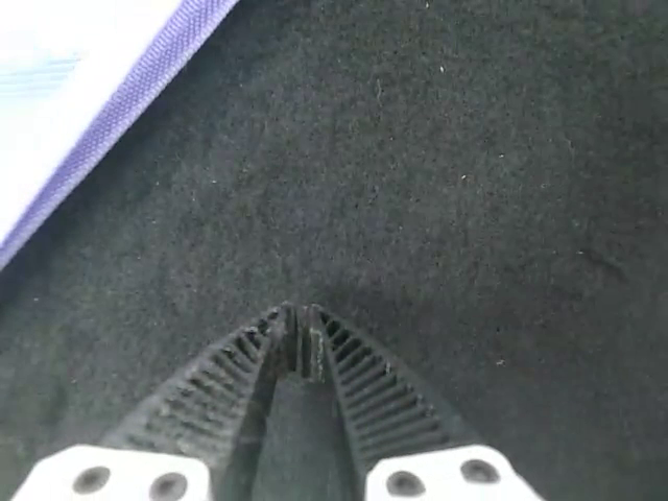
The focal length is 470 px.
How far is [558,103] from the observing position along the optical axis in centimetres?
15.0

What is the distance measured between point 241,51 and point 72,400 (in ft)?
0.402

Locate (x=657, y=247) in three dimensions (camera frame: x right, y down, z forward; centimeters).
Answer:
(10.1, 0.1, 14.5)

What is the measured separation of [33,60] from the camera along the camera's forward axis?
6.14 inches

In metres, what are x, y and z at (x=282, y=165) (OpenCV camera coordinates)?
(-0.015, -0.026, 0.151)

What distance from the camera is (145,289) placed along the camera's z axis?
15.0 cm

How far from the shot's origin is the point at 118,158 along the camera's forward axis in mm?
153

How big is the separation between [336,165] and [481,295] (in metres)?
0.061

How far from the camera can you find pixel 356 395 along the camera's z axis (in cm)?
9.8

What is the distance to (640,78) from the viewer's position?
149 millimetres

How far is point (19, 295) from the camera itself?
0.495 feet

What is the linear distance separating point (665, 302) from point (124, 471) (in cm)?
15.3

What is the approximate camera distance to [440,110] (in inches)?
5.93

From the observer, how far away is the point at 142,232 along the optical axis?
151 millimetres

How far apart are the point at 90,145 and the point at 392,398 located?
0.394ft

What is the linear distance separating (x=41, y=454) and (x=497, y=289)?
5.88 inches

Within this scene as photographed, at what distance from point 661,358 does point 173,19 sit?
0.596 ft

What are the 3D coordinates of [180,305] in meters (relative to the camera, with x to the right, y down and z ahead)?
(-0.047, 0.019, 0.149)
